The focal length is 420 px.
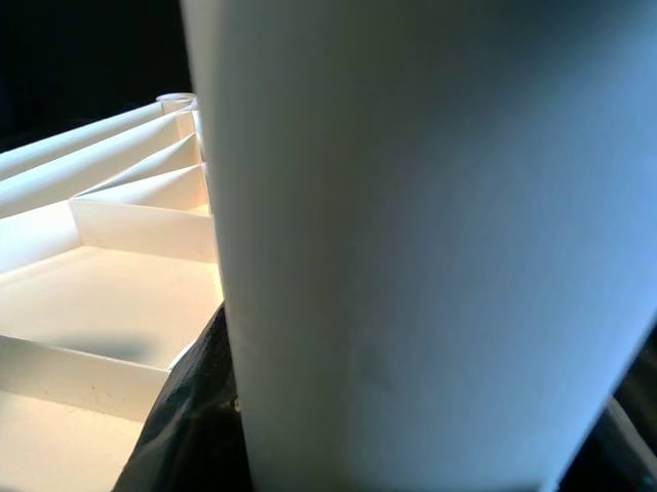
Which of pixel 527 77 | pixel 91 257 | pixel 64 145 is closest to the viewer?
pixel 527 77

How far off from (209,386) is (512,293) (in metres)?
0.045

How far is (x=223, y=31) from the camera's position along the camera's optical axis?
44 mm

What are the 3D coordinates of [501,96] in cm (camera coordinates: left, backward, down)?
(-1.8, -4.3, -1.5)

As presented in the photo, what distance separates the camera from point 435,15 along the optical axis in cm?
4.1

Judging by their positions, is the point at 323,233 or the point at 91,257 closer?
the point at 323,233

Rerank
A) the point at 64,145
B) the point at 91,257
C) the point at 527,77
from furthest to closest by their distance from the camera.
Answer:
the point at 64,145 > the point at 91,257 > the point at 527,77

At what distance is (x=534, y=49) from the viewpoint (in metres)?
0.042

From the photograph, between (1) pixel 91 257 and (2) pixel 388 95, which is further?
(1) pixel 91 257

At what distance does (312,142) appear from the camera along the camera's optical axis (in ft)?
0.156

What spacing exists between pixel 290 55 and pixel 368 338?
0.036 metres

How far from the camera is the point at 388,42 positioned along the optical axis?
0.139 feet

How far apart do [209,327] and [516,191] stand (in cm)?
5.5

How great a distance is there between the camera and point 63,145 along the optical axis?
0.320 metres

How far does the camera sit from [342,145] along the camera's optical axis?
0.047 m

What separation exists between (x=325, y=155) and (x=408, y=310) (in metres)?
0.022

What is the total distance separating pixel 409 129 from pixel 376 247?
0.014 m

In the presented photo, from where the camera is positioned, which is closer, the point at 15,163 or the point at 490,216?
the point at 490,216

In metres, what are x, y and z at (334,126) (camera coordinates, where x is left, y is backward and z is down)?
(-0.001, -0.046, -0.012)

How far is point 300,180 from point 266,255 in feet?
0.040

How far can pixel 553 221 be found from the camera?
48 millimetres

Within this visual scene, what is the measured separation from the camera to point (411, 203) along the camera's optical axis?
4.7 cm

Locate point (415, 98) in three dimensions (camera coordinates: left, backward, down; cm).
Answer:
(-0.9, -4.4, -1.5)
